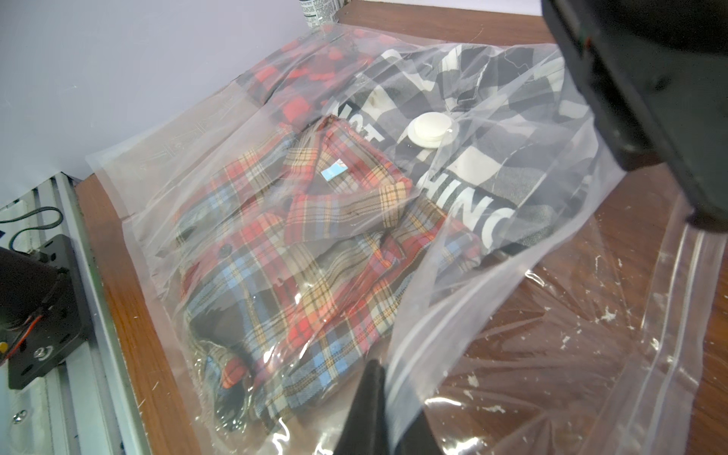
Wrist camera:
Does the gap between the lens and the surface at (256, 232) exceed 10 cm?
yep
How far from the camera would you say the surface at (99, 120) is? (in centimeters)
46.9 cm
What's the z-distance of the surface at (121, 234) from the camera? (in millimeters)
364 mm
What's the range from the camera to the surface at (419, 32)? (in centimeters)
51.7 cm
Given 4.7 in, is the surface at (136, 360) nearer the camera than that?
nope
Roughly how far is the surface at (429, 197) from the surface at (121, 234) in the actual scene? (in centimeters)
43.0 cm
